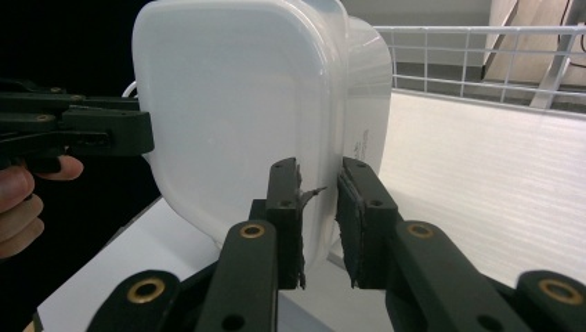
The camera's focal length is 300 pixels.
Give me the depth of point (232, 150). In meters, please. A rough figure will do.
0.15 meters.

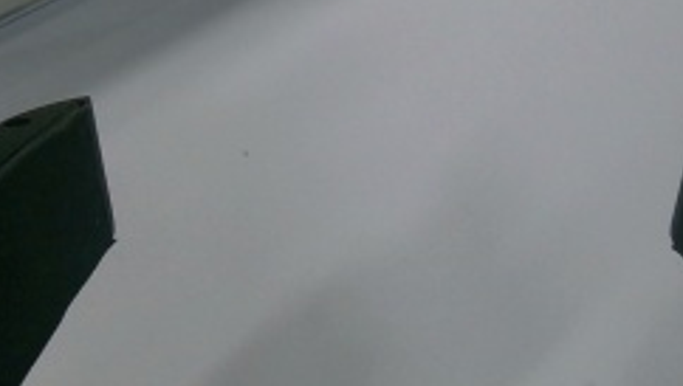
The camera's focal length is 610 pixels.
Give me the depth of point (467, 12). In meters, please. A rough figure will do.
0.20 meters.

